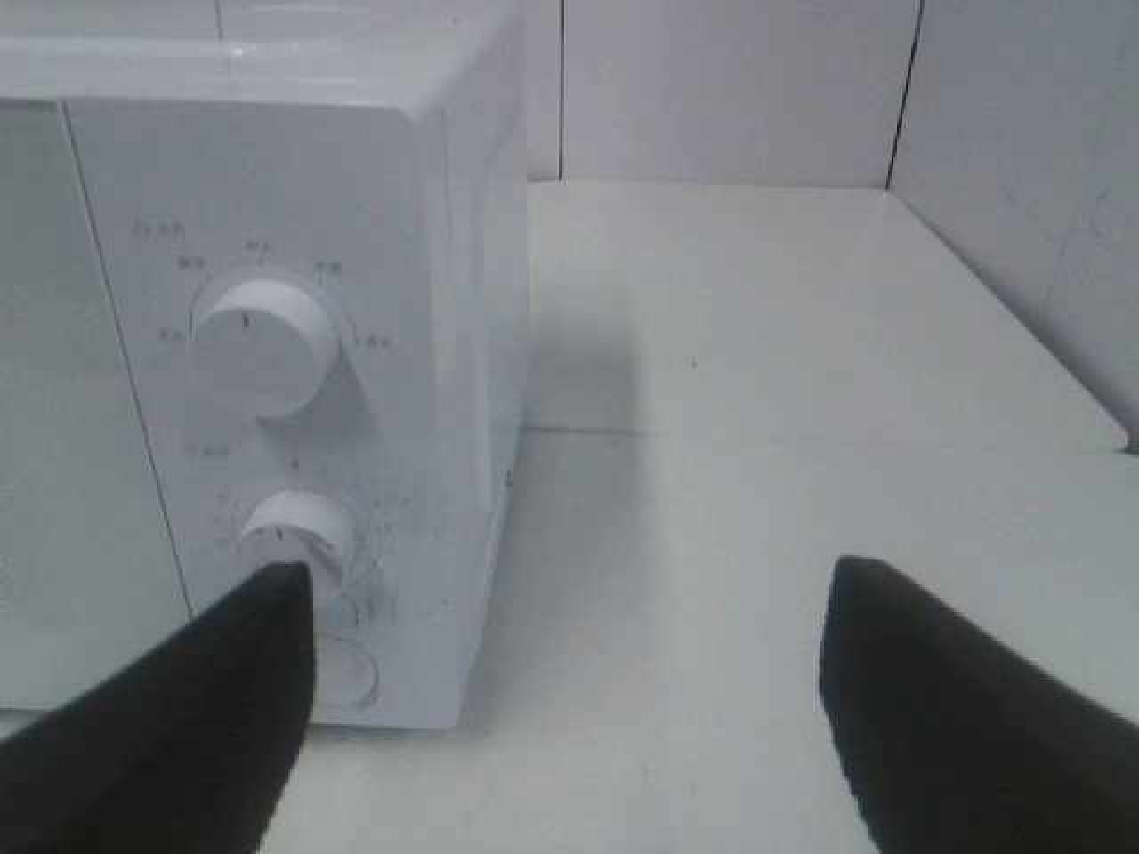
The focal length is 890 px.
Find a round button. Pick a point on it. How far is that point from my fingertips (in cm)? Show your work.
Where the fingertips would meet: at (570, 623), depth ~ 12.0 cm
Round button: at (267, 342), depth ~ 24.3 cm
Forward = object depth - fingertip depth = 24.3 - 12.0 = 12.3 cm
Right of the fingertips ~ -8.2 cm
Down from the fingertips ~ -4.5 cm
Straight-line distance = sqrt(forward**2 + right**2 + down**2) = sqrt(12.3**2 + (-8.2)**2 + (-4.5)**2) = 15.5 cm
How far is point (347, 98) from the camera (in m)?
0.232
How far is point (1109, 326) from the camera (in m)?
0.616
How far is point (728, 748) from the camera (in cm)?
35.6
